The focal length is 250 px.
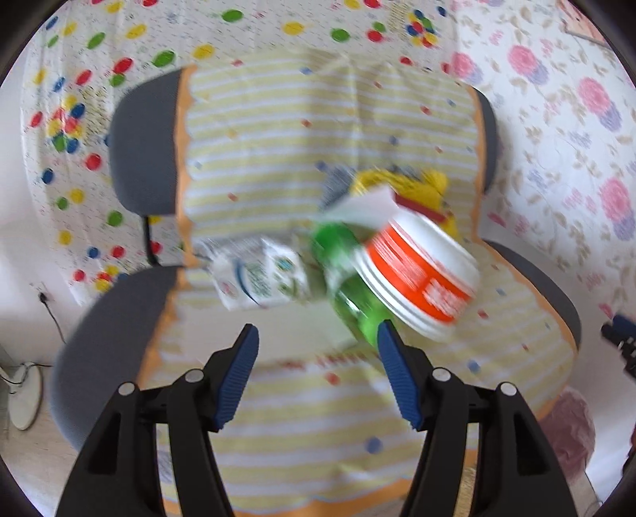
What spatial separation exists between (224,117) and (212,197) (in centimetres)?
13.0

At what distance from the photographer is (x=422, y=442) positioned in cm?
16.1

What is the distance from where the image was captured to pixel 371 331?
0.657 feet

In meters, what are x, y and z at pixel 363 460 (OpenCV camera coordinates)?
(0.036, 0.152, 0.148)

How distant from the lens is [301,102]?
30.5 cm

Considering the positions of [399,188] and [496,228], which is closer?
[399,188]

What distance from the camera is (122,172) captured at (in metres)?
0.308

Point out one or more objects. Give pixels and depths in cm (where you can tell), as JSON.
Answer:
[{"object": "pink bag", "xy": [572, 430]}, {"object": "grey office chair", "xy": [139, 167], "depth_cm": 31.4}, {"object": "green plastic bottle", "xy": [350, 286], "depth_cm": 23.9}, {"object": "orange printed band", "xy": [421, 278]}, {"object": "white card", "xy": [366, 207]}, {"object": "white-and-green crumpled milk carton", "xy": [262, 282], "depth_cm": 28.6}]

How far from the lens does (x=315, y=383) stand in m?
0.199

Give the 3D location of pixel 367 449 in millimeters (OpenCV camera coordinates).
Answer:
(41, 146, 155)

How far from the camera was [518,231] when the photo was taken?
577 millimetres

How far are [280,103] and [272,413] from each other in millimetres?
391

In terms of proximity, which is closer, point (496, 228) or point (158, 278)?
point (158, 278)

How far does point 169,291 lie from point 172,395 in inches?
12.20

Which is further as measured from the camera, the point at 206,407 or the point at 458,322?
the point at 458,322

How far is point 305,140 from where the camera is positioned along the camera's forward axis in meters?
0.330

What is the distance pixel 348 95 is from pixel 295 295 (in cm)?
31.7

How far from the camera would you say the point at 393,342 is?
0.097 metres
